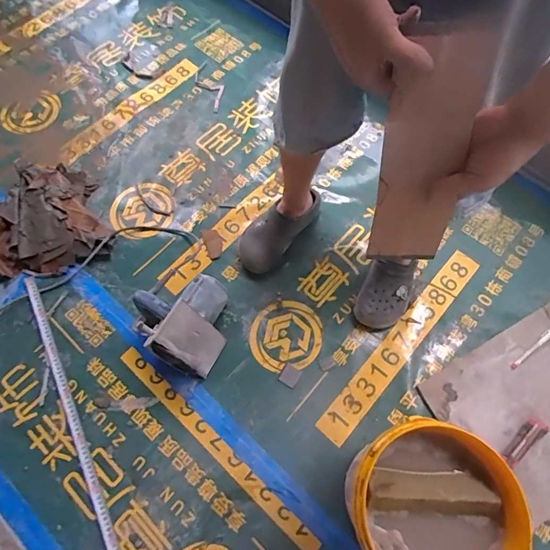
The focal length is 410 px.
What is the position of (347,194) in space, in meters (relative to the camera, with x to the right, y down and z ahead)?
(0.196, -0.218, 1.100)

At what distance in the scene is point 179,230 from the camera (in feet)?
3.36

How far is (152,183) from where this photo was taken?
3.536 ft

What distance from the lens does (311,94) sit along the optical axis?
0.62 m

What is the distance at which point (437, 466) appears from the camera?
651mm

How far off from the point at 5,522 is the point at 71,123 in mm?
972

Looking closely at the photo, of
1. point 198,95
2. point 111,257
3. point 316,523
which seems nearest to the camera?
point 316,523

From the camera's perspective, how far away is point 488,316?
0.94 metres

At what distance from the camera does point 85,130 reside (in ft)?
3.70

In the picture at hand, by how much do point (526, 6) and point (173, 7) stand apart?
1.28 metres

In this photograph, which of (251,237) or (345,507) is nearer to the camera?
(345,507)

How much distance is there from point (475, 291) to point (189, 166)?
2.597 ft

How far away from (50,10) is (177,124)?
0.66 m

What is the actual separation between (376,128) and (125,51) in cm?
81.4

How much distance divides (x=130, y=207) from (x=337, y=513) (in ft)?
2.76

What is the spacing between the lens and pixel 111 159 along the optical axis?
110.7cm

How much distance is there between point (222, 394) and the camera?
0.87 metres

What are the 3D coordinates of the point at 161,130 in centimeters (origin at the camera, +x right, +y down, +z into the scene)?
(-31.9, -40.8, 114.6)

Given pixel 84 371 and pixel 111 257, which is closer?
pixel 84 371

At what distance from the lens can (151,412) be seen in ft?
2.80

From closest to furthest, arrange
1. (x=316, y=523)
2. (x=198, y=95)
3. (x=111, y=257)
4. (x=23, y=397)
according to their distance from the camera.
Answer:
(x=316, y=523)
(x=23, y=397)
(x=111, y=257)
(x=198, y=95)

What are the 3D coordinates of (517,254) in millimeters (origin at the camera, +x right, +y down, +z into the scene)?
(600, -52, 1003)

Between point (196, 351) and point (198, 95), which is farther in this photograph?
point (198, 95)
